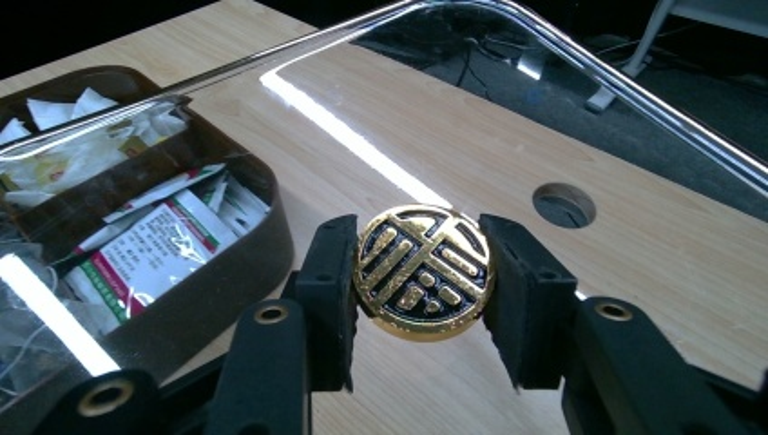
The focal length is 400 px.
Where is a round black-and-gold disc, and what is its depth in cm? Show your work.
Location: (422, 274)
Endpoints: (423, 205), (423, 339)
Span in pixels = 339 - 205 = 134 px
True span ≈ 3.1 cm
Distance = focal length * true span / span in pixels = 400 * 3.1 / 134 = 9.3 cm
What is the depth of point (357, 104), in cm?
40.3
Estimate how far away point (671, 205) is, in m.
0.313
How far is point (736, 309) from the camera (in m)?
0.256
